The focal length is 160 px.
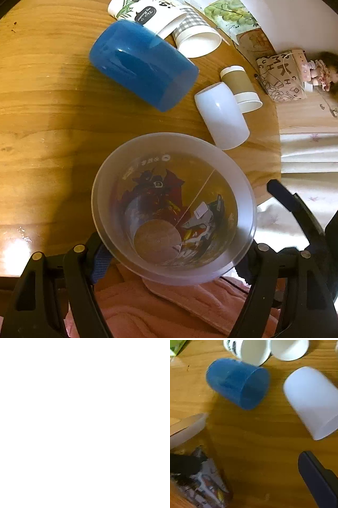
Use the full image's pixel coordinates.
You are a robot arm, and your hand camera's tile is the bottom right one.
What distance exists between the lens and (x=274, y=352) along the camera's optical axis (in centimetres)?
27.8

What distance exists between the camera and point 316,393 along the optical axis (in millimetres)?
191

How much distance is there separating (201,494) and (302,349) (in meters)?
0.278

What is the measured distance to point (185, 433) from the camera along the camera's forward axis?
0.139m

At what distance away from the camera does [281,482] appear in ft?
0.704

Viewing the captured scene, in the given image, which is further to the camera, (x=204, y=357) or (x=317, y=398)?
(x=204, y=357)

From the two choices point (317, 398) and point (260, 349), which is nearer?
point (317, 398)

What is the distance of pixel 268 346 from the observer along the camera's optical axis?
298mm

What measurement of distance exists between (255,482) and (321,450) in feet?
0.332

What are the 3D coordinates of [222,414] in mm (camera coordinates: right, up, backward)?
(-57, 16, -291)

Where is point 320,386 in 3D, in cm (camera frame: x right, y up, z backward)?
(8.5, 4.4, -19.1)

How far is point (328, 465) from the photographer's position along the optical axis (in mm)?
203

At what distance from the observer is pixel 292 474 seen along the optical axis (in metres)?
0.214

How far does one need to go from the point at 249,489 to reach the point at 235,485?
0.022 meters

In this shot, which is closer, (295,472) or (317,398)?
(317,398)

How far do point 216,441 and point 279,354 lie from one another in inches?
7.59

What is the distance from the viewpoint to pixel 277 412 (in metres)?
0.258
